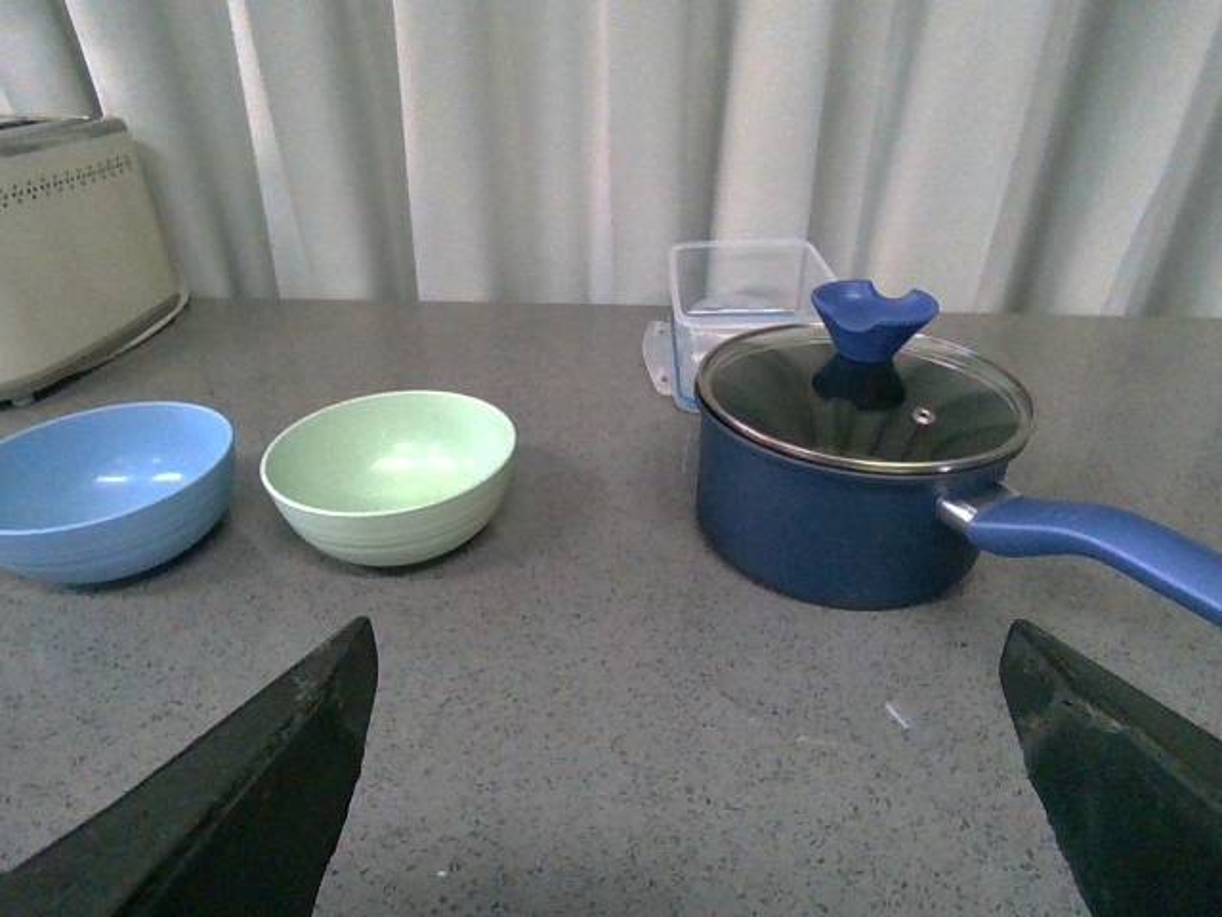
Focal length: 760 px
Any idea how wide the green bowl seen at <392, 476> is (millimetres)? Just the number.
125
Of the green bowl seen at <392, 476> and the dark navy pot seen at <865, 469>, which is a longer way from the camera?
green bowl
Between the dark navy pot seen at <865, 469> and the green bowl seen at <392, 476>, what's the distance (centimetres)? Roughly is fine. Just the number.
28
